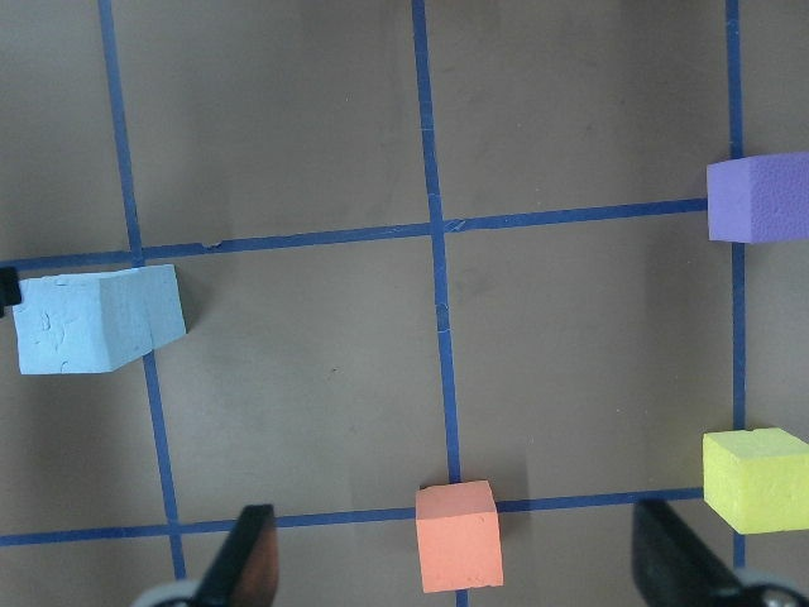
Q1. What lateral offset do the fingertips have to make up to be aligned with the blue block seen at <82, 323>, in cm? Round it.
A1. left by 21

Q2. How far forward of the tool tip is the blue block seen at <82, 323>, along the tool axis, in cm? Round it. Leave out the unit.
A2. 21

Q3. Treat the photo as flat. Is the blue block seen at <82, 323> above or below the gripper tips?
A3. above

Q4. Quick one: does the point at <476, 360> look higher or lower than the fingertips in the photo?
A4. higher

